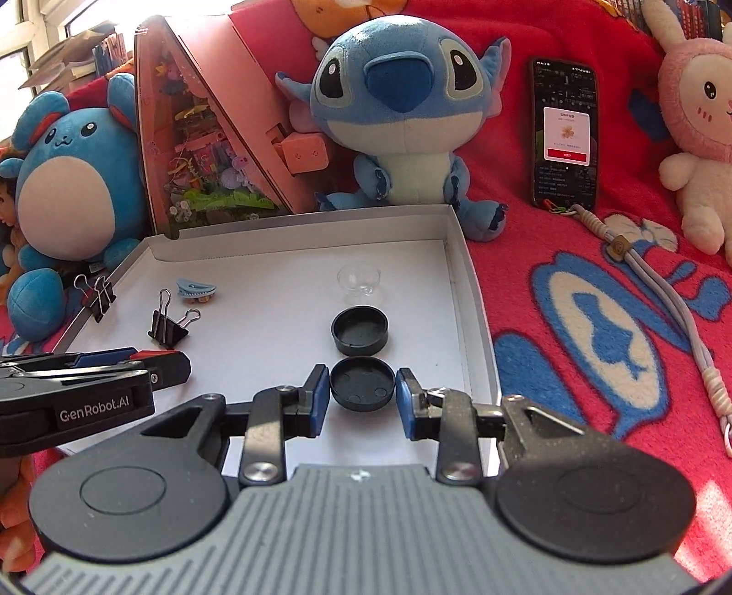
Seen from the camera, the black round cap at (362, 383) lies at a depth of 18 centimeters.
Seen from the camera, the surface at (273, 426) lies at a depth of 7 centimeters.
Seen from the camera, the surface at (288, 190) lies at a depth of 29 centimeters.
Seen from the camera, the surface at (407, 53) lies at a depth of 19 centimeters.
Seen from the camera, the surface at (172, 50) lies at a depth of 19 centimeters.
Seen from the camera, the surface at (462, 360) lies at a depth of 18 centimeters.
